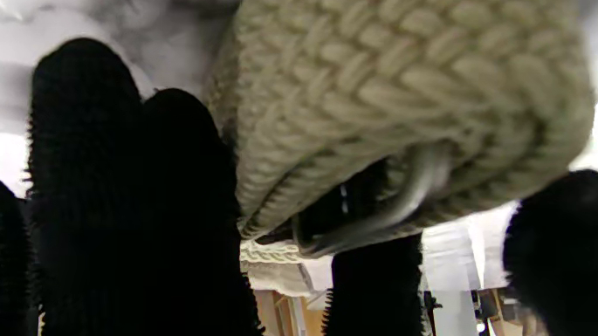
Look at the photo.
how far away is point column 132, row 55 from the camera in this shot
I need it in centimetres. 9.5 centimetres
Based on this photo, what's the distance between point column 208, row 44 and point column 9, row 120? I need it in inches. 2.4 inches
